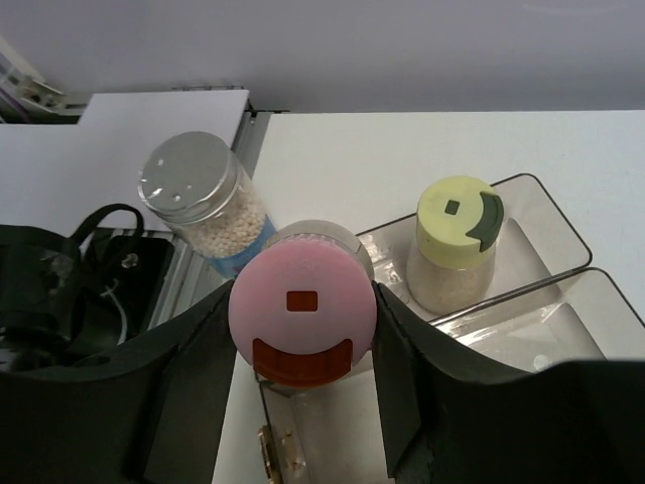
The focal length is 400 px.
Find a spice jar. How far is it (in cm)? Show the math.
Pixel: (460, 211)
Opposite edges: (415, 238), (494, 252)
Size in pixels = √((494 - 415)² + (252 - 238)²) = 80 px
Real size ≈ 4.7 cm
Depth = focal length × real size / size in pixels = 400 × 4.7 / 80 = 23.5 cm
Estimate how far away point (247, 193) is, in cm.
24.6
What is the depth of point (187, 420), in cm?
9.3
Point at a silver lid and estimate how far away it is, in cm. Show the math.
Pixel: (188, 178)
Opposite edges: (155, 212), (224, 143)
Size in pixels = √((224 - 155)² + (212 - 143)²) = 98 px
Real size ≈ 5.5 cm
Depth = focal length × real size / size in pixels = 400 × 5.5 / 98 = 22.4 cm
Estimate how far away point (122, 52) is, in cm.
44.8
